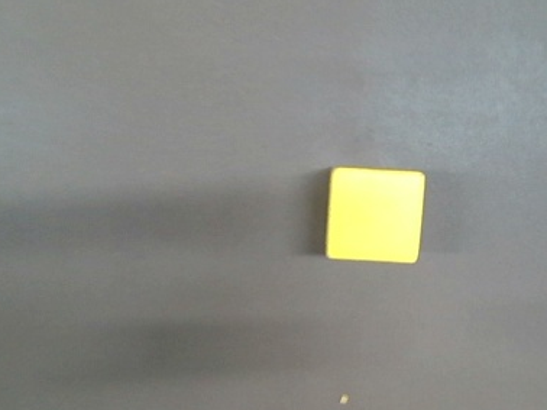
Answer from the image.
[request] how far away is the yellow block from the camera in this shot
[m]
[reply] 0.293
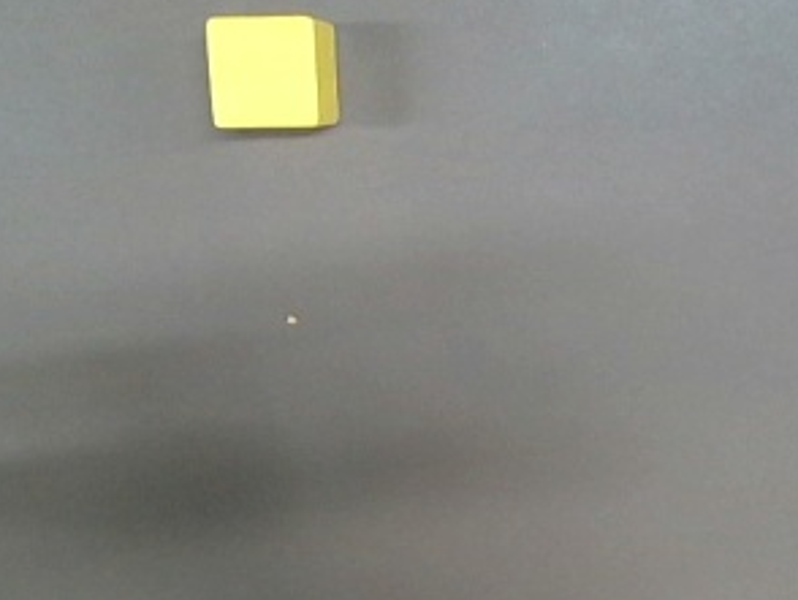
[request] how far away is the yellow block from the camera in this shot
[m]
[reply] 0.476
